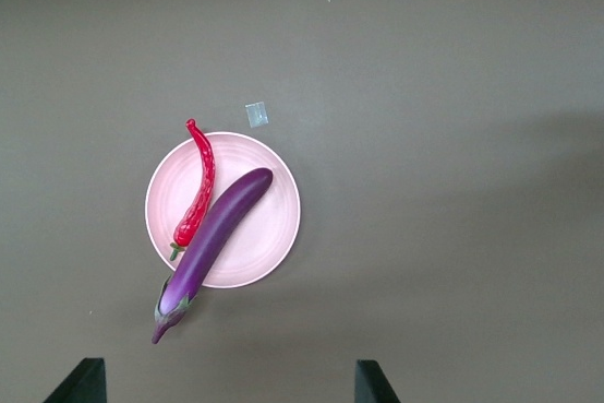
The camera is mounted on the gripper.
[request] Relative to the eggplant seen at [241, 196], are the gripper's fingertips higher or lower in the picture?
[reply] In the picture, the gripper's fingertips appear lower than the eggplant seen at [241, 196].
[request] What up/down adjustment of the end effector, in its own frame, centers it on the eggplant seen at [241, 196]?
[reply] You need 4.7 centimeters up.
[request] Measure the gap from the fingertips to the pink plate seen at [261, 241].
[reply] Estimated at 38.0 centimeters.
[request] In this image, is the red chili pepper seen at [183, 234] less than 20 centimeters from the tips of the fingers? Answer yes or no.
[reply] No
